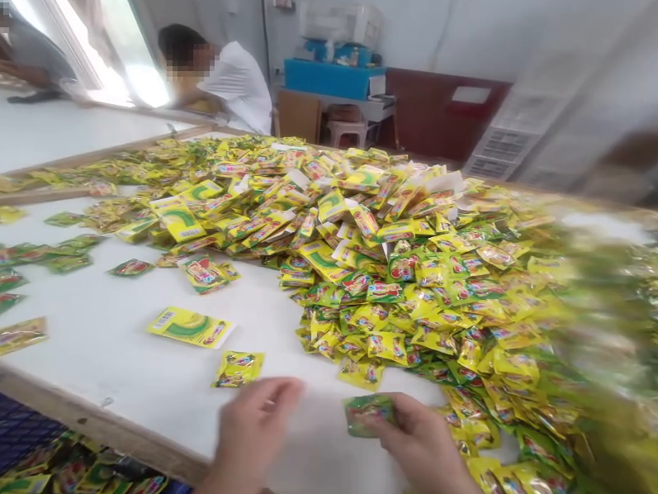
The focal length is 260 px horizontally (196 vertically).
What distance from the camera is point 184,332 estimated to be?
0.41 m

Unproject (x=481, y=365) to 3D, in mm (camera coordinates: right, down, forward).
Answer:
(218, 227, 360)

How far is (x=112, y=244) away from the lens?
0.58 meters

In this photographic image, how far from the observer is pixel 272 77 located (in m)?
3.10

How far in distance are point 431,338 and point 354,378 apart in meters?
0.14

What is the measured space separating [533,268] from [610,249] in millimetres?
392

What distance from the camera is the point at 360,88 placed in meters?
2.40

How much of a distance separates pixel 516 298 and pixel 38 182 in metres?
1.21

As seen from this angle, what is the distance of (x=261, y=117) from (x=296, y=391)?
1.92 meters

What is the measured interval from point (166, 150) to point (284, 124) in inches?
87.18

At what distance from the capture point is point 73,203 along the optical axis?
2.282 feet

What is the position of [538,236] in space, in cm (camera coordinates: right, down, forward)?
(40.4, -2.6, 48.7)

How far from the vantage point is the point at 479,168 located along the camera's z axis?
8.198ft

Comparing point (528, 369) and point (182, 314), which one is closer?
point (528, 369)

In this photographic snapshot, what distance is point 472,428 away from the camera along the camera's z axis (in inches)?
12.69

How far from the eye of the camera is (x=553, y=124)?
1970mm

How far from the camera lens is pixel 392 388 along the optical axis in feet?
1.21

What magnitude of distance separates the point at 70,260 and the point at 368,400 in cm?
63.6

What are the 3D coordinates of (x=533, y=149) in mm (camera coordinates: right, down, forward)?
(1780, -1140, 2225)

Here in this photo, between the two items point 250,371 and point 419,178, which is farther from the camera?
point 419,178
